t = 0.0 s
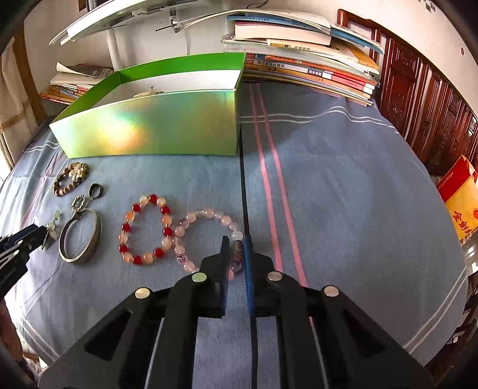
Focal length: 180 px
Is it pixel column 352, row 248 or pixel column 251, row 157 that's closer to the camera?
pixel column 352, row 248
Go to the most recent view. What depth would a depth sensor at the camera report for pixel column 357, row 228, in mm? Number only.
136
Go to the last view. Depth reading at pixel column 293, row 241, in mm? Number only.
133
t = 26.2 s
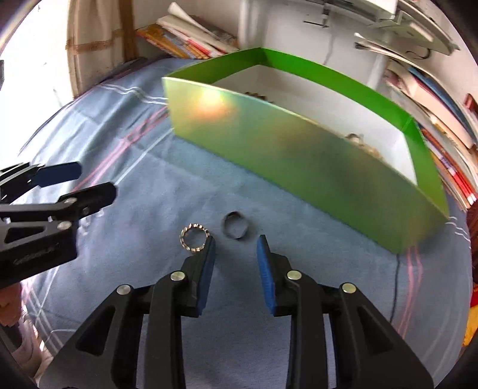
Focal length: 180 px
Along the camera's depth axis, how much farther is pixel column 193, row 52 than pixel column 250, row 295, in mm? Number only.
242
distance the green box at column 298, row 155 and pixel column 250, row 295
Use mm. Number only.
103
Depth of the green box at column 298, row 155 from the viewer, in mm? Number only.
125
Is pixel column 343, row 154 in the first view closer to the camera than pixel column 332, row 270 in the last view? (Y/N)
N
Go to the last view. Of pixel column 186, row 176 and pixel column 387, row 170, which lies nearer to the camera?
pixel column 387, row 170
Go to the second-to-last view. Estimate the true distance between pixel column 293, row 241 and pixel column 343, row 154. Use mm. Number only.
133
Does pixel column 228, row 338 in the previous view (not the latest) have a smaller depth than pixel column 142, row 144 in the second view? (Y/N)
Y
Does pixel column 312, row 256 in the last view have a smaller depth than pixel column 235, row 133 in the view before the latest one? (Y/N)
Y
